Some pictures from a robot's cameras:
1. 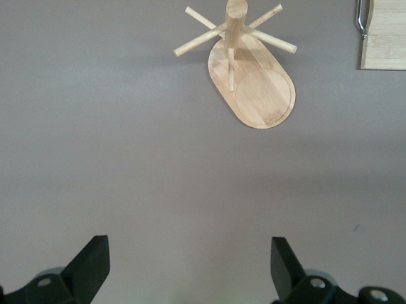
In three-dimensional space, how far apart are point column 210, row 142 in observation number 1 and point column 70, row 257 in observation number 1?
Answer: Somewhere around 0.456 meters.
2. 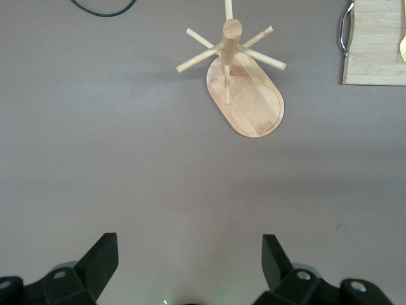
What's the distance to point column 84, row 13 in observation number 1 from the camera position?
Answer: Roughly 0.592 meters from the viewpoint.
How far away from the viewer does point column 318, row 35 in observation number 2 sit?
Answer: Close to 0.570 meters.
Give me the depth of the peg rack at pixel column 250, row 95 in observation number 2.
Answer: Depth: 0.588 meters.
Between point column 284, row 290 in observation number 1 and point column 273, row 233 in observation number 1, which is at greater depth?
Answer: Point column 273, row 233 in observation number 1 lies farther out.
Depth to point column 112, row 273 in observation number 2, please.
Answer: I'd estimate 0.141 meters.
